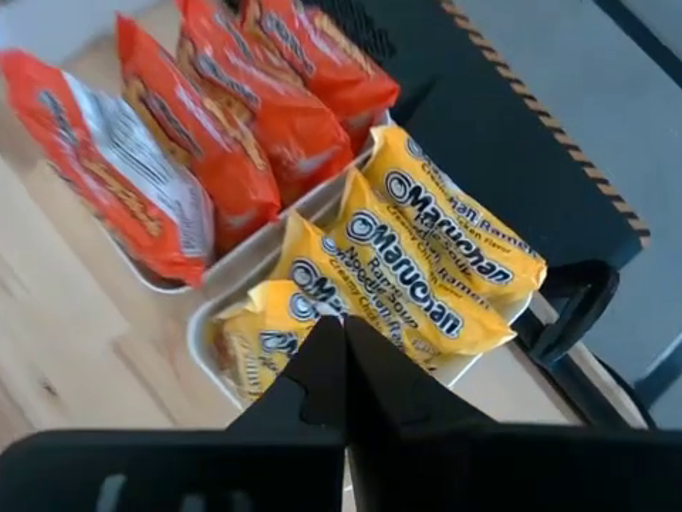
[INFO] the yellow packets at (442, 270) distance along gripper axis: 171 mm.
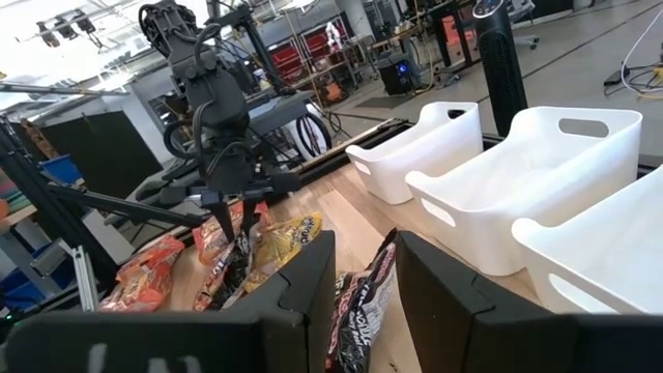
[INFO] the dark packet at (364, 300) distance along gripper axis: 138 mm.
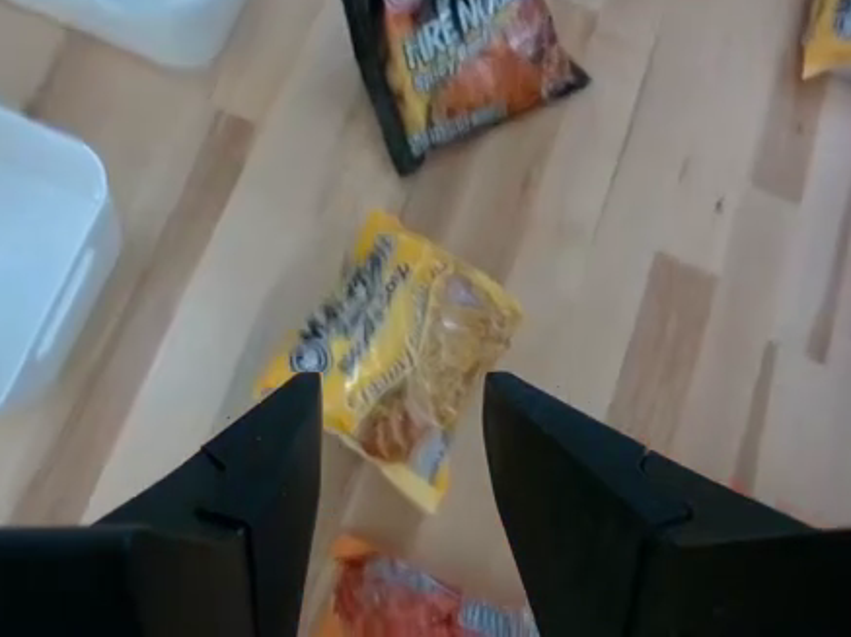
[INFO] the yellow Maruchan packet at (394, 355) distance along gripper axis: 209 mm.
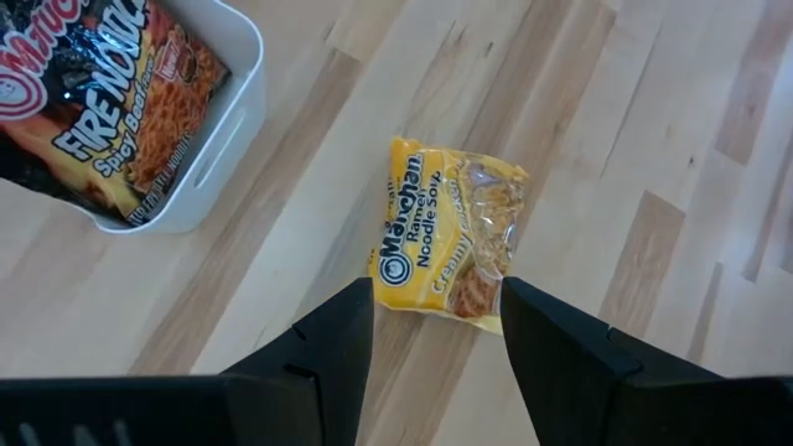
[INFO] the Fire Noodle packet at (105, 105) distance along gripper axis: 113 mm.
